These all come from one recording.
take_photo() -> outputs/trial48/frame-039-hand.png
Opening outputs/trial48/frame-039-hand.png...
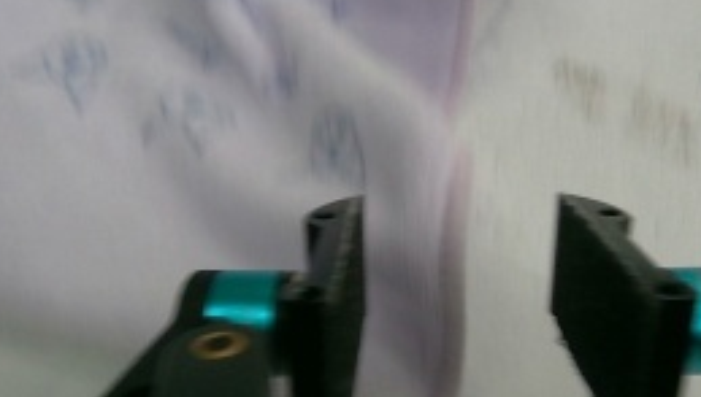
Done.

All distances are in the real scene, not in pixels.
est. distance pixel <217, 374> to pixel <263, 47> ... 14 cm
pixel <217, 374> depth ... 6 cm
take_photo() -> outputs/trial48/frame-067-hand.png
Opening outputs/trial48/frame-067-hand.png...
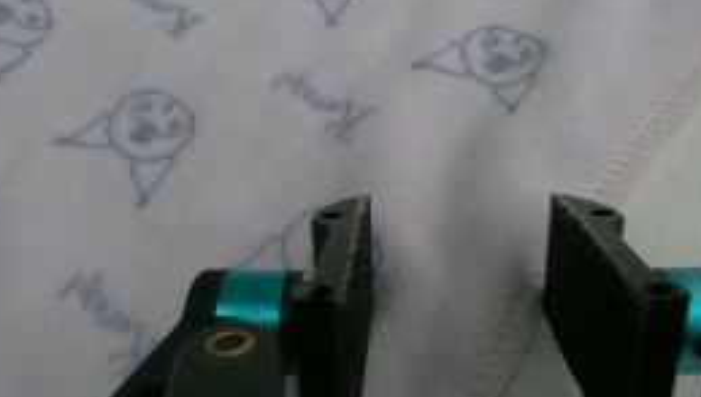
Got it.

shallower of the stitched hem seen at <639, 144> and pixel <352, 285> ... pixel <352, 285>
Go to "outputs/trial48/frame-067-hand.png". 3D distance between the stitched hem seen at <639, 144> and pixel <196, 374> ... 10 cm
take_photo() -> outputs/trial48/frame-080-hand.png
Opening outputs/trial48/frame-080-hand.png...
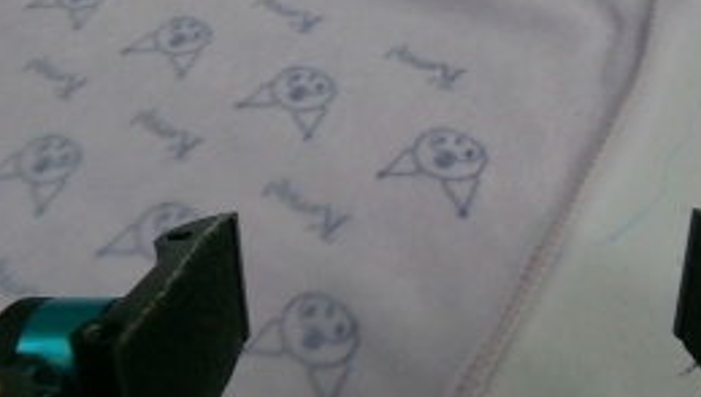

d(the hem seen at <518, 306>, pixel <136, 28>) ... 17 cm
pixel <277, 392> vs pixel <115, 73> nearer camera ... pixel <277, 392>
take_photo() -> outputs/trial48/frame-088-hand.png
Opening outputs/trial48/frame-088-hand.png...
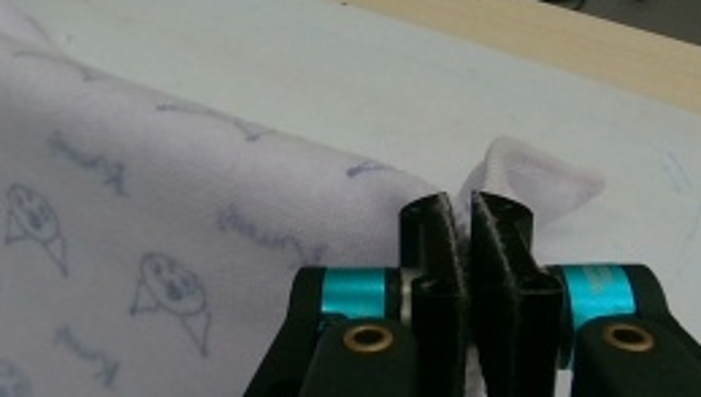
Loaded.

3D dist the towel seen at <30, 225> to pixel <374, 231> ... 11 cm
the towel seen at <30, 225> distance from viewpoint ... 19 cm
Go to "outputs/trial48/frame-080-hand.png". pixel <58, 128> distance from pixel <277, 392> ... 12 cm
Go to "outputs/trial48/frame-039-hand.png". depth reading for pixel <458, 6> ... 19 cm
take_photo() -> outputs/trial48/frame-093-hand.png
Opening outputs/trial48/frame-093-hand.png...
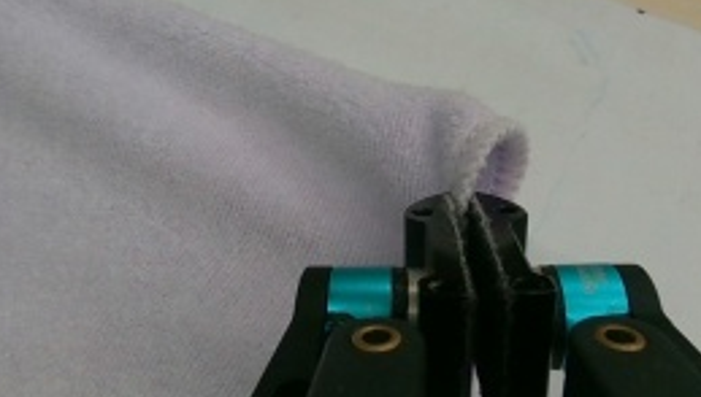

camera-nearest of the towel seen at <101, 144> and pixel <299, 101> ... pixel <299, 101>
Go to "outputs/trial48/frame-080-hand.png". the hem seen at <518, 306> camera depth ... 14 cm
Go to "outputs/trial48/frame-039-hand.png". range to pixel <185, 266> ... 16 cm
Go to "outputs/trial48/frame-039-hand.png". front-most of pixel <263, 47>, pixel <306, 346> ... pixel <306, 346>
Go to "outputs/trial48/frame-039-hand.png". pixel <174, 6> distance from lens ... 20 cm
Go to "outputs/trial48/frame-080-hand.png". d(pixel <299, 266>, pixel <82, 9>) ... 14 cm
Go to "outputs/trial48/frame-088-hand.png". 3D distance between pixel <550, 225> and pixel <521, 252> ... 14 cm
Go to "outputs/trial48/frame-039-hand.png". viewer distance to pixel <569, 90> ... 18 cm
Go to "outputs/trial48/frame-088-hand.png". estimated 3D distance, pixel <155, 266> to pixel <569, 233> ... 14 cm
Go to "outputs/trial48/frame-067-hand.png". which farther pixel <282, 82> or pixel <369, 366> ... pixel <282, 82>
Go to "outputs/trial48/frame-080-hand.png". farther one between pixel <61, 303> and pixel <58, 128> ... pixel <58, 128>
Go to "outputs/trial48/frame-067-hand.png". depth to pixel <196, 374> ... 6 cm
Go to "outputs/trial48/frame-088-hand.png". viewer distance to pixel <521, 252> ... 9 cm
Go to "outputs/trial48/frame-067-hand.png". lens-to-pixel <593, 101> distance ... 13 cm
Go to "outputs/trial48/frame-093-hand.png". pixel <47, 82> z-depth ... 19 cm
